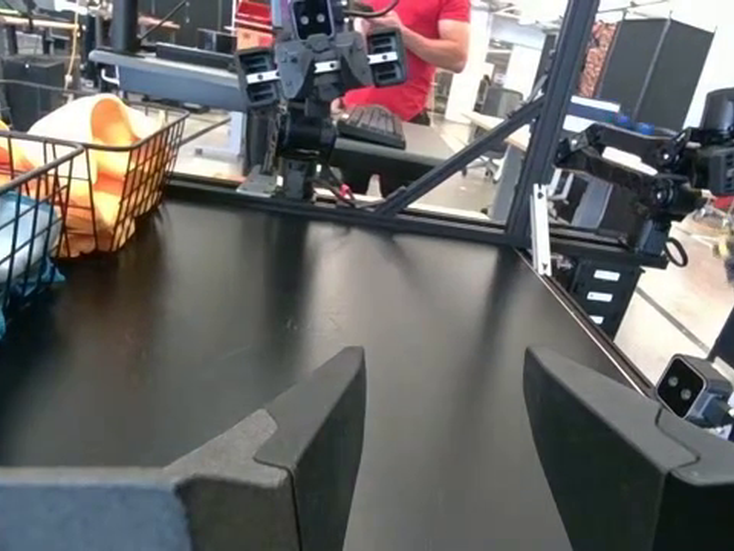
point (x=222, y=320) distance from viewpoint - 45.2cm
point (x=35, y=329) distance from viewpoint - 39.7cm
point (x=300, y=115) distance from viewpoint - 68.2cm
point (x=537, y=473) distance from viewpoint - 33.2cm
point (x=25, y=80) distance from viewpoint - 385.7cm
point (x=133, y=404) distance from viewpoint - 33.9cm
